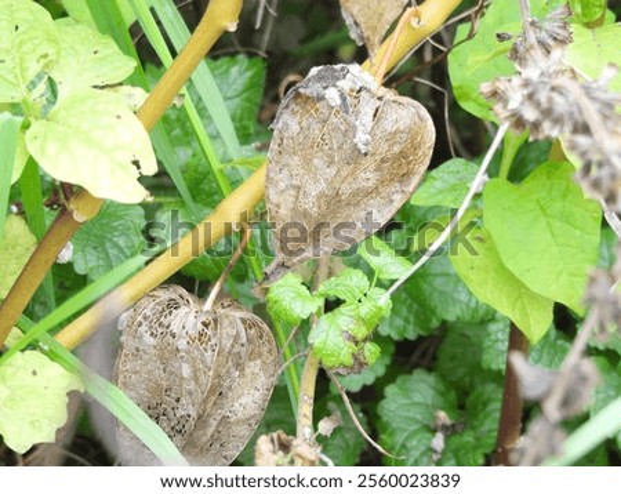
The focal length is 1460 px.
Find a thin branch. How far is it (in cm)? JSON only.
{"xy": [457, 214], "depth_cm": 35.3}
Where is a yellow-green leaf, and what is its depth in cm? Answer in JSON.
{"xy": [94, 145], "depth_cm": 31.9}
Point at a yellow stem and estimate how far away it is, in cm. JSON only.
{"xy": [169, 258], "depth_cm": 35.8}
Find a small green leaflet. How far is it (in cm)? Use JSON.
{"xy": [545, 231], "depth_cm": 36.7}
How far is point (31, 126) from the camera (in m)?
0.33
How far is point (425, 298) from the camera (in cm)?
46.4
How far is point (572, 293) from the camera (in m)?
0.36
